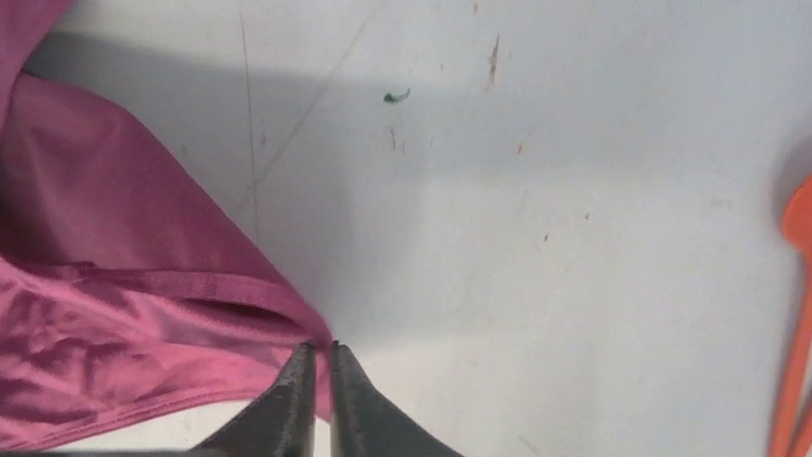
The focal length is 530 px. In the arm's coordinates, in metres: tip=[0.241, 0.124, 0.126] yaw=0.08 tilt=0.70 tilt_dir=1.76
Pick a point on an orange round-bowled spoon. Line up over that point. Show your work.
Orange round-bowled spoon: pixel (811, 221)
Spot straight below the gripper: (345, 280)
Error right in the picture ≈ 0.215 m
Error up in the picture ≈ 0.033 m
Picture right, in the arm's axes = (cos(yaw), sin(yaw)) = (cos(0.08), sin(0.08)) = (0.997, 0.080)
Picture up, in the arm's axes = (-sin(yaw), cos(yaw)) = (-0.080, 0.997)
Move = error right · picture right + error up · picture up = 0.215 · (0.997, 0.080) + 0.033 · (-0.080, 0.997) = (0.212, 0.050) m
Target = tip + move = (0.241, 0.124) + (0.212, 0.050) = (0.453, 0.174) m
Length of the move = √(0.212² + 0.050²) = 0.218 m
Lined up before the move (within 0.02 m)? 0.218 ≥ 0.02, so no
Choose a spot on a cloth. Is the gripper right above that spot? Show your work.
Cloth: pixel (47, 303)
Spot straight below the gripper: (345, 280)
Error right in the picture ≈ -0.155 m
Error up in the picture ≈ -0.014 m
Picture right, in the arm's axes = (cos(yaw), sin(yaw)) = (cos(0.08), sin(0.08)) = (0.997, 0.080)
Picture up, in the arm's axes = (-sin(yaw), cos(yaw)) = (-0.080, 0.997)
Move = error right · picture right + error up · picture up = -0.155 · (0.997, 0.080) + (-0.014) · (-0.080, 0.997) = (-0.153, -0.026) m
Target = tip + move = (0.241, 0.124) + (-0.153, -0.026) = (0.088, 0.098) m
Length of the move = √((-0.153)² + (-0.026)²) = 0.155 m
Lined up (within 0.02 m)? 0.155 ≥ 0.02, so no
